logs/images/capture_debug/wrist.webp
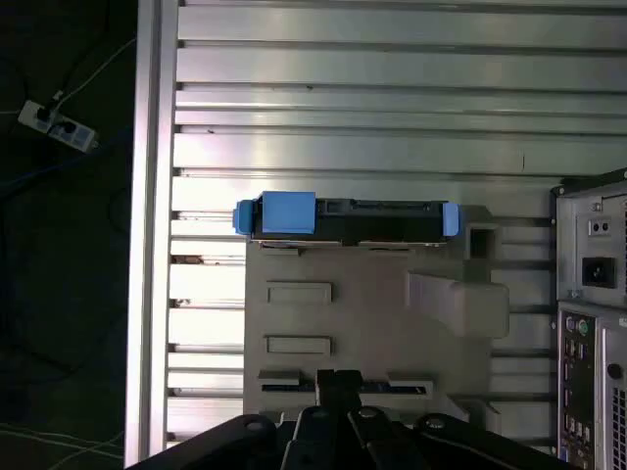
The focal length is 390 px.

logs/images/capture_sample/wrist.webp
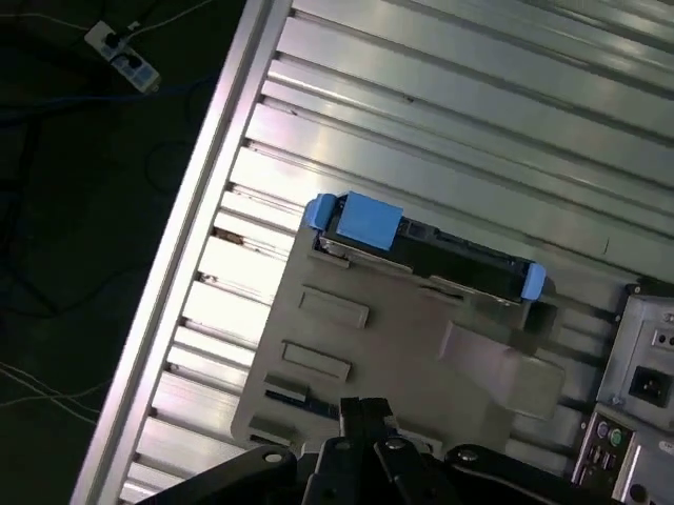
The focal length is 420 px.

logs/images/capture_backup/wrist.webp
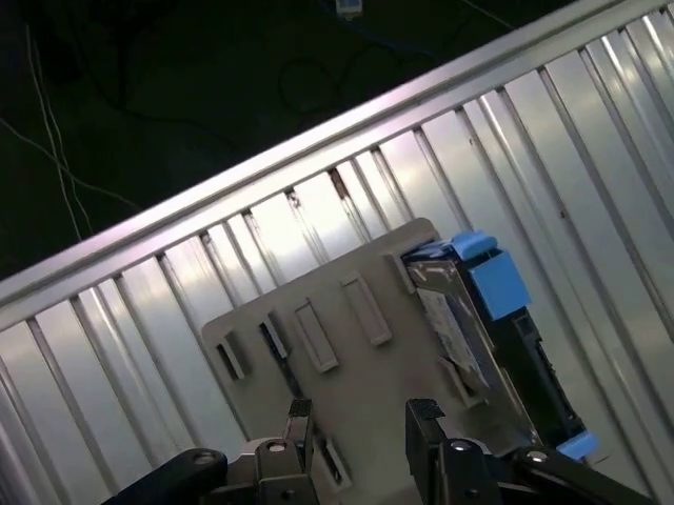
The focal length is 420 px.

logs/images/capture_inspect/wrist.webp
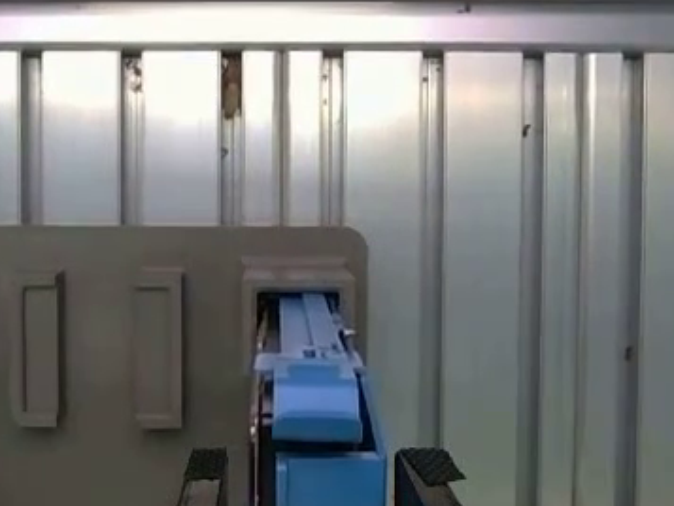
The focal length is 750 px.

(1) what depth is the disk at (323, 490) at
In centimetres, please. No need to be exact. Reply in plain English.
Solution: The z-distance from the camera to the disk at (323, 490) is 14 cm.
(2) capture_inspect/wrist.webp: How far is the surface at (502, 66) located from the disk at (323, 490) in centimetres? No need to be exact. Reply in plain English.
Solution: The Euclidean distance from the surface at (502, 66) to the disk at (323, 490) measures 21 cm.
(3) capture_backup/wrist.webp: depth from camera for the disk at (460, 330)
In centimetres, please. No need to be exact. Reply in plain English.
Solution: The disk at (460, 330) sits 23 cm from the camera.
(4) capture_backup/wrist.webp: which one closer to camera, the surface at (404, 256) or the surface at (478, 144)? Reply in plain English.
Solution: Depth-wise, of the surface at (404, 256) and the surface at (478, 144), the nearer is the surface at (404, 256).
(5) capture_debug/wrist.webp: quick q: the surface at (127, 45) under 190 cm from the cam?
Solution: Yes
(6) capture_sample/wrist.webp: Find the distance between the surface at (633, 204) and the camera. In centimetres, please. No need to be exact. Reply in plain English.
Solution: Seen from the camera, the surface at (633, 204) lies at a depth of 35 cm.
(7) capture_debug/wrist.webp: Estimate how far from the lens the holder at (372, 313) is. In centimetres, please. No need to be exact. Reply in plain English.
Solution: The holder at (372, 313) lies at roughly 34 cm from the camera.
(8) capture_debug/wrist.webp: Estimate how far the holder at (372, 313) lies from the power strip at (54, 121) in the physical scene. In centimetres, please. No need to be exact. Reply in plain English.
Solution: Going straight from the power strip at (54, 121) to the holder at (372, 313) covers 124 cm.
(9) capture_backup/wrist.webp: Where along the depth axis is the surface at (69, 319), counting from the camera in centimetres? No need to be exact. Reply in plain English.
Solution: The surface at (69, 319) lies at roughly 34 cm from the camera.
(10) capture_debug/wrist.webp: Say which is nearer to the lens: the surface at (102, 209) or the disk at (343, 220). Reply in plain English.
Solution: Looking at the surface at (102, 209) and the disk at (343, 220), the camera sits closer to the disk at (343, 220).
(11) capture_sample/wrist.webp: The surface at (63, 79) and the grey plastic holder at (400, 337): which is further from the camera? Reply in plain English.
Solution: In terms of distance to the camera, between the surface at (63, 79) and the grey plastic holder at (400, 337) the larger belongs to the surface at (63, 79).
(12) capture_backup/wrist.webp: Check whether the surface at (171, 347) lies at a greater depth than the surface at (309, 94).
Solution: No
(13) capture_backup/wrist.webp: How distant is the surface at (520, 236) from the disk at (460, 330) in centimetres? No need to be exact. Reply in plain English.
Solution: As the crow flies, the disk at (460, 330) to the surface at (520, 236) is 16 cm.
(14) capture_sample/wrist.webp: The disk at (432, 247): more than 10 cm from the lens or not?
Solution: Yes
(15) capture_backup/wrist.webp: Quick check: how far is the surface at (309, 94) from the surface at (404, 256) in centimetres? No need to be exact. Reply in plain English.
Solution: The direct distance between the surface at (309, 94) and the surface at (404, 256) works out to 100 cm.
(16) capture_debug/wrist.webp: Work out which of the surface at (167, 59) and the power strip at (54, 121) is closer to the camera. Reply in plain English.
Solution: Between the surface at (167, 59) and the power strip at (54, 121), the one more in the foreground is the surface at (167, 59).
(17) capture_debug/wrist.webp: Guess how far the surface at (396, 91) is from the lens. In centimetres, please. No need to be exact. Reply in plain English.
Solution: By my estimate, the surface at (396, 91) is 36 cm from the camera.
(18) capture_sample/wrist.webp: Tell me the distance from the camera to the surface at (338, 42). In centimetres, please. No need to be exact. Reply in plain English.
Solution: The scene depth at the surface at (338, 42) is 36 cm.
